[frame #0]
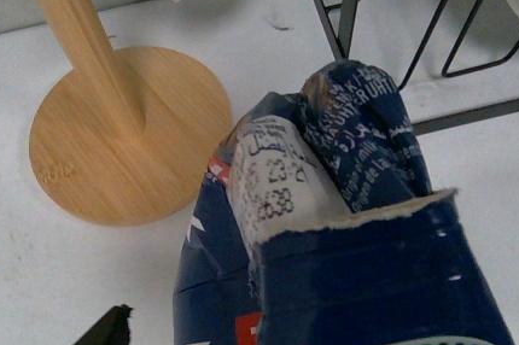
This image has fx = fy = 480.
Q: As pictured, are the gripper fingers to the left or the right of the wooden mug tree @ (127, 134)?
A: Right
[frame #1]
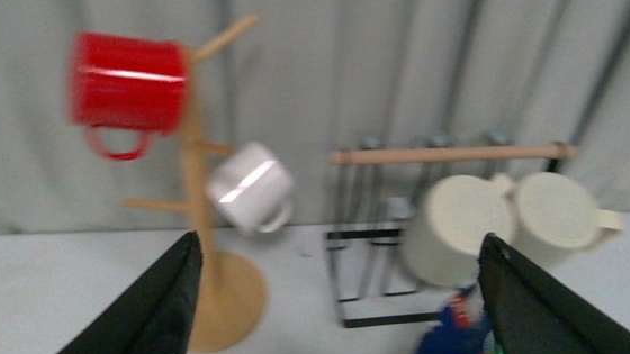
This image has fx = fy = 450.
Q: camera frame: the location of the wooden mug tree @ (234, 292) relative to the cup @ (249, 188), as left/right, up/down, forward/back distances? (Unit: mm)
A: Left: 23 mm, then down: 121 mm, then forward: 75 mm
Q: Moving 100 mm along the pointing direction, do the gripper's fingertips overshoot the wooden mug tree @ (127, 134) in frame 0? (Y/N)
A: N
